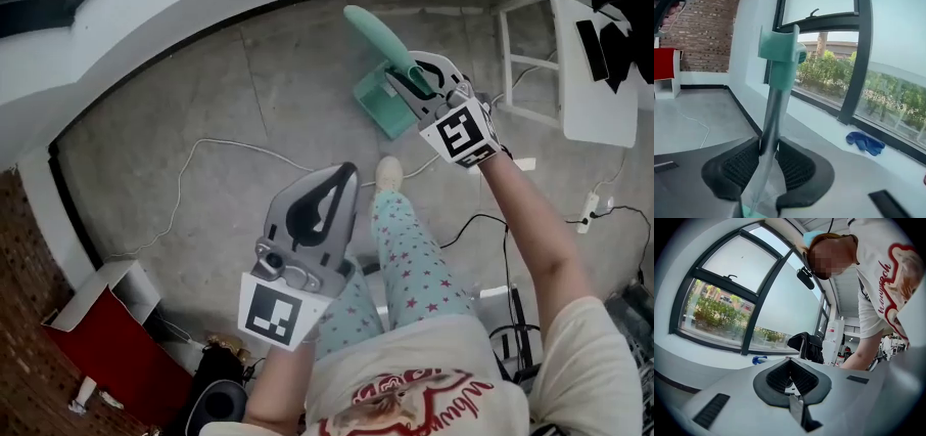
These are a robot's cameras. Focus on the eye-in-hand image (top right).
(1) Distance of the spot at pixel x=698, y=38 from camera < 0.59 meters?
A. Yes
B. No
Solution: B
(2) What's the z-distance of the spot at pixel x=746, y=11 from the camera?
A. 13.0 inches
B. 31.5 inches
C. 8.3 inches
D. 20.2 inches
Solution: B
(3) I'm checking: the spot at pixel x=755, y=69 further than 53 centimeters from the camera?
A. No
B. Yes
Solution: B
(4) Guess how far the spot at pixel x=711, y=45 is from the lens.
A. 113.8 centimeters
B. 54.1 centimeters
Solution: A
